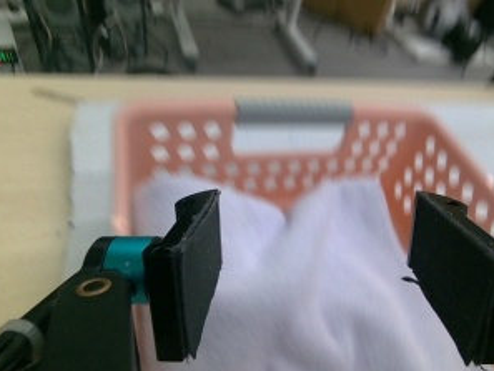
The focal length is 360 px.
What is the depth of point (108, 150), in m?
0.306
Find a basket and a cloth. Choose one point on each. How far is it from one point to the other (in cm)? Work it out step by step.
Basket: pixel (172, 135), depth ≈ 21.0 cm
Cloth: pixel (365, 353), depth ≈ 21.1 cm
Offset across the image ≈ 17.0 cm
Depth offset = 21.1 − 21.0 = 0.1 cm
Total distance = √(offset across the image² + depth offset²) = √(17.0² + 0.1²) = 17.0 cm
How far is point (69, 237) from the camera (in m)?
0.254
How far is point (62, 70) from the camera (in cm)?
130.4
